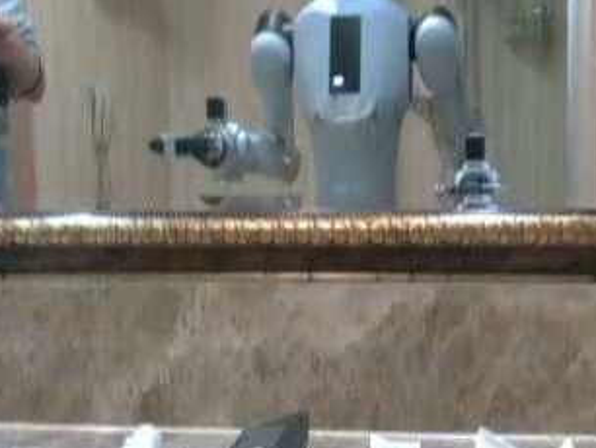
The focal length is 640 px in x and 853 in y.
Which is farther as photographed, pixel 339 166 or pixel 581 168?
pixel 581 168

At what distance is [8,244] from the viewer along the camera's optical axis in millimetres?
764

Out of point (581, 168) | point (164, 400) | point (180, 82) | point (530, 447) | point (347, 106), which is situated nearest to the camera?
point (530, 447)

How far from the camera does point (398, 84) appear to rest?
4.567ft

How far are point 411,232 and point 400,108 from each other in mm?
798

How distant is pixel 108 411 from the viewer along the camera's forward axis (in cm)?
75.7

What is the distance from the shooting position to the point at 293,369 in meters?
0.70

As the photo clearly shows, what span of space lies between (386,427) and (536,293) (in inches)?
7.58

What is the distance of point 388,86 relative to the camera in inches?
54.67

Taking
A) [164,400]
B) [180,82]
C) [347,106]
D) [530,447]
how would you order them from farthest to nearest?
[180,82] > [347,106] > [164,400] > [530,447]

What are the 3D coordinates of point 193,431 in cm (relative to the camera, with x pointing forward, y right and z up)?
(72.8, -10.9, -16.9)

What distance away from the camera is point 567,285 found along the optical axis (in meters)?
0.61

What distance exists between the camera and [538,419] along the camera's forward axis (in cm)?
63.3

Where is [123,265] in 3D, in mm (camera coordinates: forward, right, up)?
(739, -183, -34)

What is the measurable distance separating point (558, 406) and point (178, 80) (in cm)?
241.4

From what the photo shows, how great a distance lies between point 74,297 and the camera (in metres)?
0.76

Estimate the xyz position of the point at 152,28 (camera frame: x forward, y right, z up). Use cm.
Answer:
(271.9, -56.3, 59.0)

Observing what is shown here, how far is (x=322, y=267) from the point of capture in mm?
683

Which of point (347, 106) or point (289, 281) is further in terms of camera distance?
point (347, 106)

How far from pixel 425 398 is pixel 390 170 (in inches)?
31.84

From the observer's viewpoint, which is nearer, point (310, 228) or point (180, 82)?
point (310, 228)

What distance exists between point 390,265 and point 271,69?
0.91m

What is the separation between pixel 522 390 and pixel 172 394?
0.38 meters
